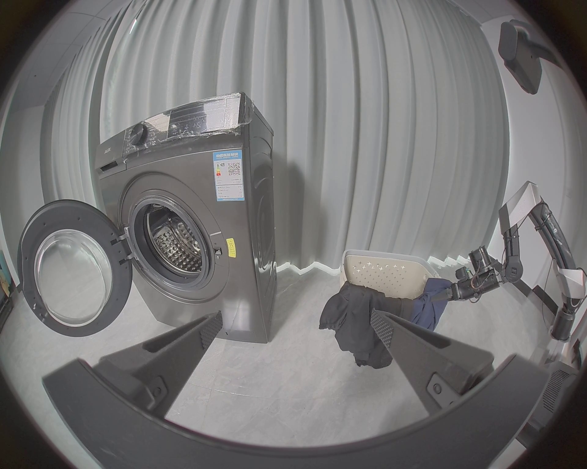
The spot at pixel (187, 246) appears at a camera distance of 71 cm.
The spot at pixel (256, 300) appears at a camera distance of 47 cm.
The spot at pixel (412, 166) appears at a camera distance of 85 cm.
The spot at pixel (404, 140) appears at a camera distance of 74 cm.
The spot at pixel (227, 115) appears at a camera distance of 26 cm.
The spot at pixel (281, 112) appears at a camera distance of 73 cm.
